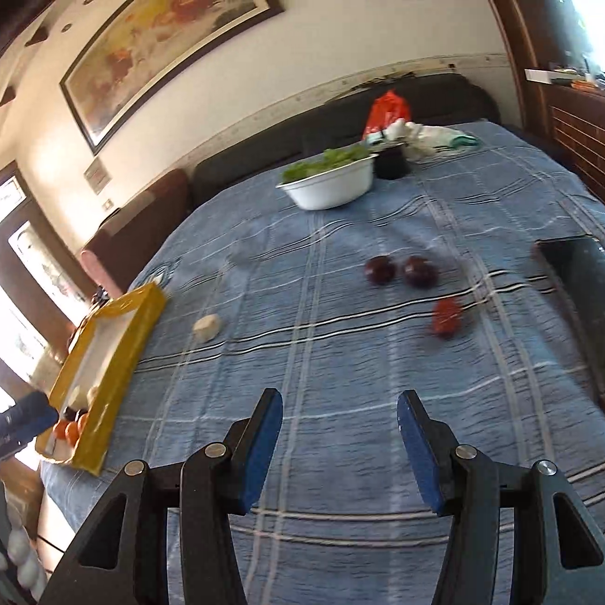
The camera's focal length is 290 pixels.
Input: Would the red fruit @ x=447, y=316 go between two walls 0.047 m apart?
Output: yes
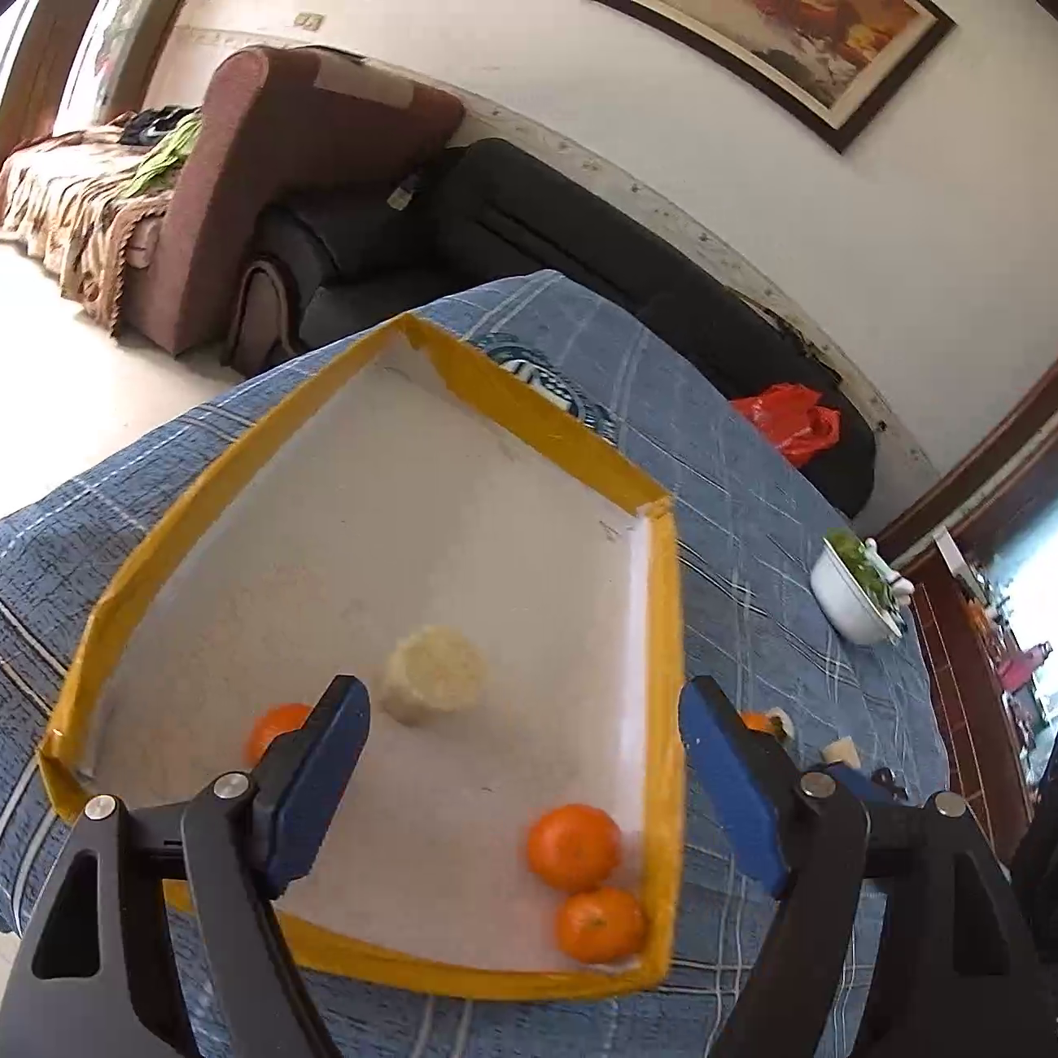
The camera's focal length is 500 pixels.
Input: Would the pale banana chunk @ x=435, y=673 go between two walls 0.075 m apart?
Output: yes
